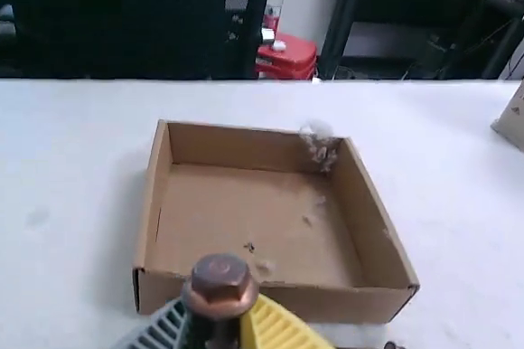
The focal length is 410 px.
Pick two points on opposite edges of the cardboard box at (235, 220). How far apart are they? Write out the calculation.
Physical span: about 16.6 cm
Edges: (142, 216), (393, 228)
Apparent span = sqrt((393 - 142)^2 + (228 - 216)^2) = 251 px
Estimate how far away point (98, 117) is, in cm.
40.1
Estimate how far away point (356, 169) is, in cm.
33.0
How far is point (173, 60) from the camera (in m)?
0.714
